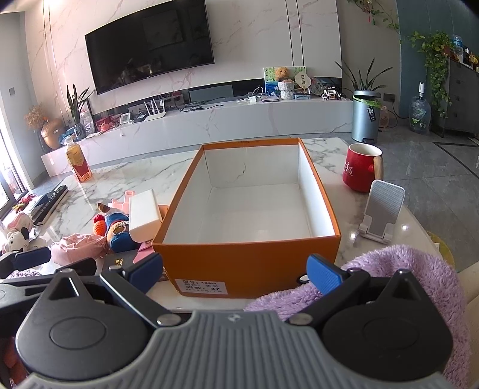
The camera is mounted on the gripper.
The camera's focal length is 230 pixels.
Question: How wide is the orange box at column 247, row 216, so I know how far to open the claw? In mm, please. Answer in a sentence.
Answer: The true width of the orange box at column 247, row 216 is 217 mm.

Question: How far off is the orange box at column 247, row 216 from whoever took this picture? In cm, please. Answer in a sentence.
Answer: From the lens, the orange box at column 247, row 216 is about 44 cm away.

